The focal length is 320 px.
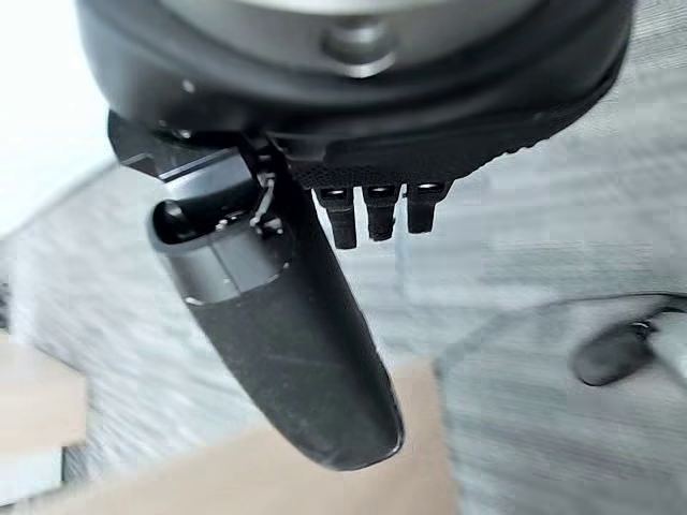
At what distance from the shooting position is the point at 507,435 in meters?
0.556

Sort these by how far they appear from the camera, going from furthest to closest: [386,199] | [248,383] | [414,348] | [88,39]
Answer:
[414,348]
[386,199]
[248,383]
[88,39]

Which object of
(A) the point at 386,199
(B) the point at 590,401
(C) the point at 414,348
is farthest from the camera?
(C) the point at 414,348

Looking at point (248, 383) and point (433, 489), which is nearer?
point (248, 383)

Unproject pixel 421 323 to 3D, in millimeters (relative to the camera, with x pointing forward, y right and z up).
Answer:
(643, 155, -109)

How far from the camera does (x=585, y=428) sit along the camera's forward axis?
1.635 feet

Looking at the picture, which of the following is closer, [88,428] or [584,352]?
[584,352]

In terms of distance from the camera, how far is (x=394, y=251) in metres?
0.692

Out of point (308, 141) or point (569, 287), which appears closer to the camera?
point (308, 141)

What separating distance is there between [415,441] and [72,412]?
1.814 metres

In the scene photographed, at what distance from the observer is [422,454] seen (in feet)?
1.930

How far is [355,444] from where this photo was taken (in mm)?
71

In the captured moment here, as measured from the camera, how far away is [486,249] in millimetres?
589

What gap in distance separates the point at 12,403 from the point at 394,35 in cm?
216.7

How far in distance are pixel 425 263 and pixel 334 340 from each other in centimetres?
61.1

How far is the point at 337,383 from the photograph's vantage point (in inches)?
2.54

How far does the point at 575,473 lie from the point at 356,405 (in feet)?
2.068

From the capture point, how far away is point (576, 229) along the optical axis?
1.717 ft

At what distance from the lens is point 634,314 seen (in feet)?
1.580

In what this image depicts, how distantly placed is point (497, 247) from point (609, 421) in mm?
308

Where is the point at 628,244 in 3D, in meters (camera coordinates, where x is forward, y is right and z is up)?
(0.487, 0.427, 0.037)

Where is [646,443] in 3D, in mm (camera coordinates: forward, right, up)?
(454, 430, -248)

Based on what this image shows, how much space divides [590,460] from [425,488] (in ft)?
0.861
